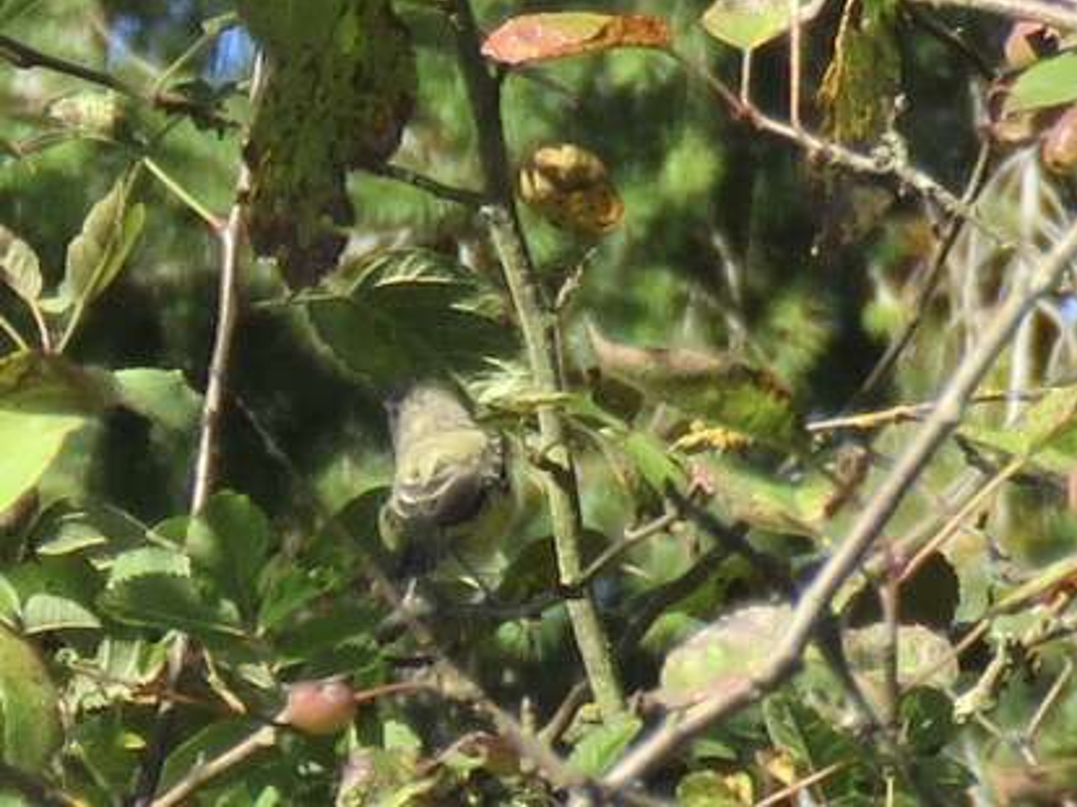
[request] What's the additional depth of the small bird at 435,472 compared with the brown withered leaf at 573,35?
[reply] The additional distance from the camera to the small bird at 435,472, beyond the brown withered leaf at 573,35, is 0.34 metres.
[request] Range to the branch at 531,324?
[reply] From the viewpoint of this photo, the branch at 531,324 is 1.26 metres away.
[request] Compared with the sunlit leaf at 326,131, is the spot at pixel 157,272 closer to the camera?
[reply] no
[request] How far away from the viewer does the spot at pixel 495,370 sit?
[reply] Along the camera's viewing axis, the spot at pixel 495,370 is 1.22 metres out.
